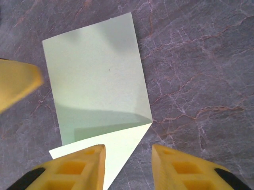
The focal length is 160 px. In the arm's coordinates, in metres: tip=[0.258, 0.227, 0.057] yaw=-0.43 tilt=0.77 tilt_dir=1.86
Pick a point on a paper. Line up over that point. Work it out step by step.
Paper: at (95, 75)
Spot straight below the gripper: (156, 140)
Error right in the image ≈ -0.061 m
Error up in the image ≈ 0.060 m
Image right, in the arm's axes = (cos(yaw), sin(yaw)) = (cos(-0.43), sin(-0.43)) = (0.909, -0.417)
Image up, in the arm's axes = (-sin(yaw), cos(yaw)) = (0.417, 0.909)
Move = error right × image right + error up × image up = -0.061 × (0.909, -0.417) + 0.060 × (0.417, 0.909) = (-0.030, 0.080) m
Target = tip + move = (0.258, 0.227) + (-0.030, 0.080) = (0.228, 0.307) m
Distance to move = √((-0.030)² + 0.080²) = 0.085 m
Already lined up (within 0.02 m)? 0.085 ≥ 0.02, so no
